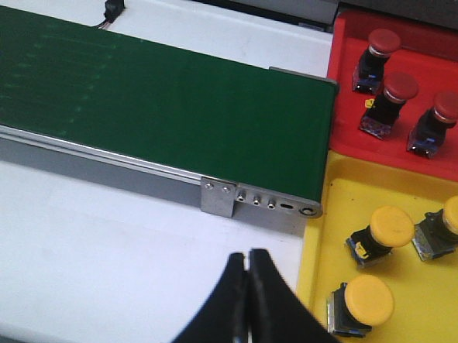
how far do I still have to push forward to be even with the yellow button located at <369, 300>
Tell me briefly.
Around 143 millimetres forward.
How far does the hand have to reach forward to get level with the red button located at <383, 39>? Tell me briefly.
Around 382 millimetres to go.
Estimate the straight-line distance from the gripper tips to the yellow tray located at <442, 325>. Tell me briefly.
323 millimetres in a straight line.
